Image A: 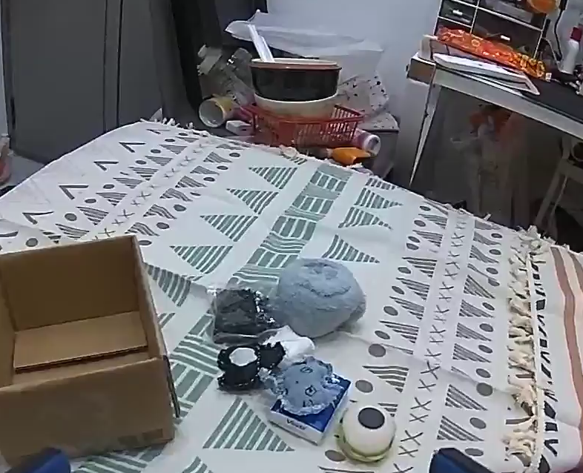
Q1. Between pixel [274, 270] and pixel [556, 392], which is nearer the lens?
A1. Pretty sure it's pixel [556, 392].

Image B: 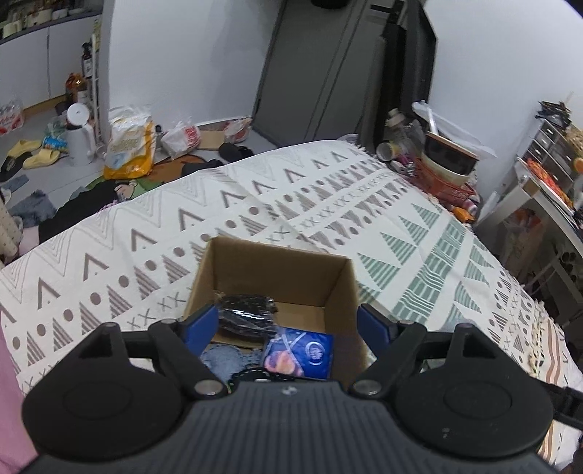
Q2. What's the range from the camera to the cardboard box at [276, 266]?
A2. 298 mm, roughly.

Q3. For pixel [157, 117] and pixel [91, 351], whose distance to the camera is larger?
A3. Pixel [157, 117] is the more distant one.

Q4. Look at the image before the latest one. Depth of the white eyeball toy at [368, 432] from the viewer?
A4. Its depth is about 452 mm.

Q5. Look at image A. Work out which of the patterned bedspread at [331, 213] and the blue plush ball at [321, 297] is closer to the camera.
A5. The blue plush ball is nearer.

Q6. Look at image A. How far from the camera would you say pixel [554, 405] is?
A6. Roughly 522 mm from the viewpoint.

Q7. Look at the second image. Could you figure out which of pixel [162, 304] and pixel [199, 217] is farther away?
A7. I'd go with pixel [199, 217].

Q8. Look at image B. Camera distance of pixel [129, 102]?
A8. 963 mm, roughly.

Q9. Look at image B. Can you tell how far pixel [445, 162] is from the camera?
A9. About 587 mm from the camera.

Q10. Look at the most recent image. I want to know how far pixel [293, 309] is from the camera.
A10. 334 mm from the camera.

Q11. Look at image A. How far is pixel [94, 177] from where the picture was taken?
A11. Somewhere near 819 mm.

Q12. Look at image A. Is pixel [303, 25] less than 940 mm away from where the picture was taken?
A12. No

